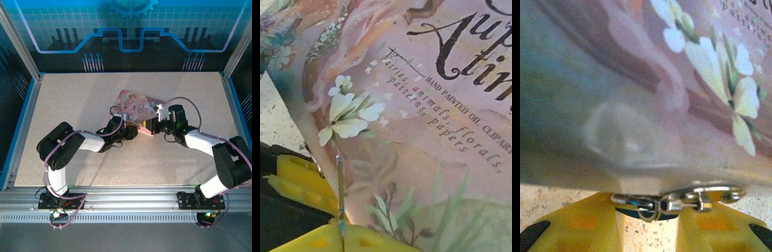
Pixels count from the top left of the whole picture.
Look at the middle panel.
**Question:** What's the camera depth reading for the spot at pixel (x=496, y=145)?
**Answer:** Approx. 4.5 inches

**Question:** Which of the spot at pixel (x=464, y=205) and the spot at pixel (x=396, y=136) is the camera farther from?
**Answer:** The spot at pixel (x=396, y=136)

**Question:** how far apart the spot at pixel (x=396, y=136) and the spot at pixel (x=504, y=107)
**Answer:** Approx. 1.6 inches

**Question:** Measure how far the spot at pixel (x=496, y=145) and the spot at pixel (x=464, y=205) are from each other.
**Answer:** Approx. 0.9 inches

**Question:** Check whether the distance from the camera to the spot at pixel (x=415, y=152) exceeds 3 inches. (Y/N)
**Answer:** Y

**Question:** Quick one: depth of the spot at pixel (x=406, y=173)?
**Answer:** Approx. 4.8 inches

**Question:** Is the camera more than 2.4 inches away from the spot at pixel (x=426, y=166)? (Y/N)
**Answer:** Y

